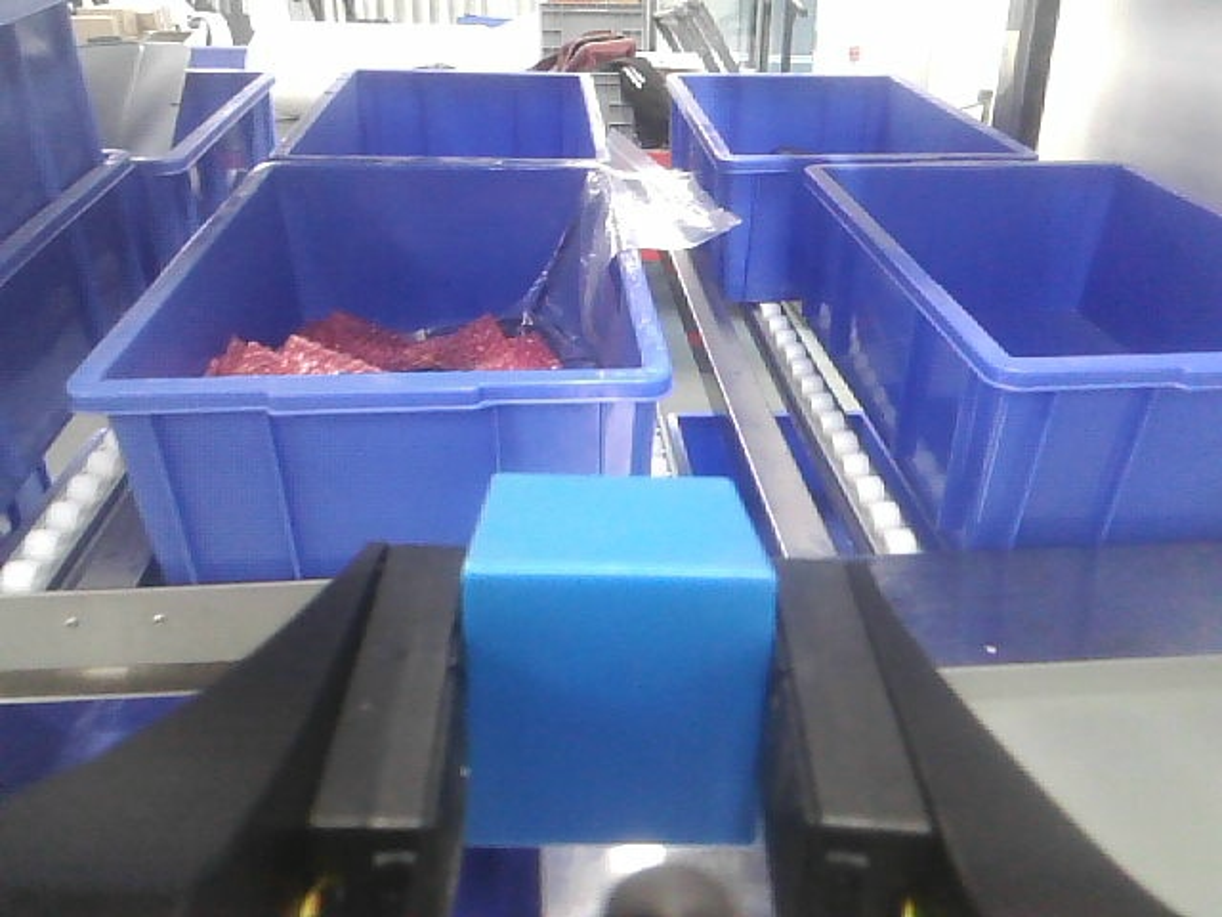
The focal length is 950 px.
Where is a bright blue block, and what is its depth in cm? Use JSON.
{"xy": [619, 660], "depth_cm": 10.4}
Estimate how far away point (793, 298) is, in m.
1.046
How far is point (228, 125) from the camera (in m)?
1.092
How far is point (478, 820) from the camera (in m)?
0.112
